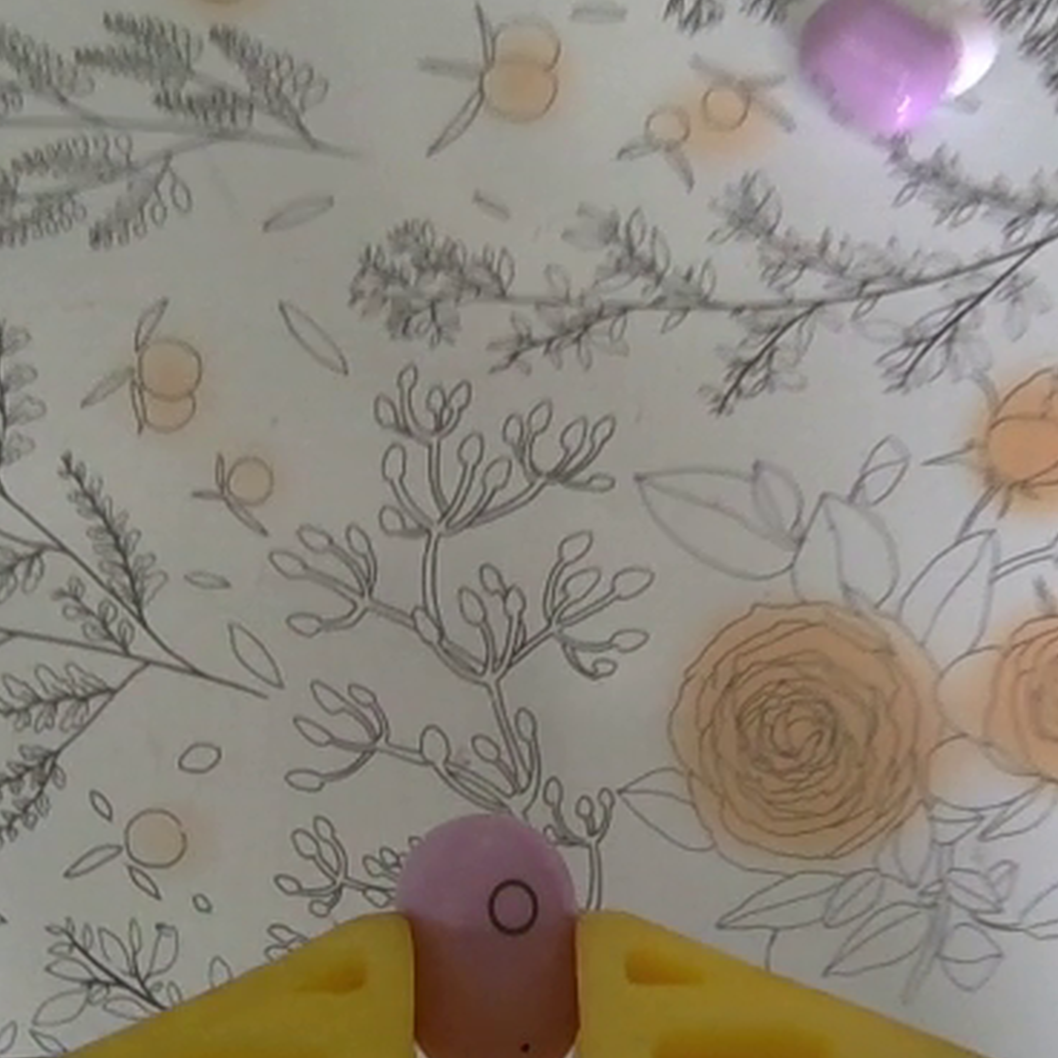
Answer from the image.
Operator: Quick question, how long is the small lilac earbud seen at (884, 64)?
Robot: 2.4cm.
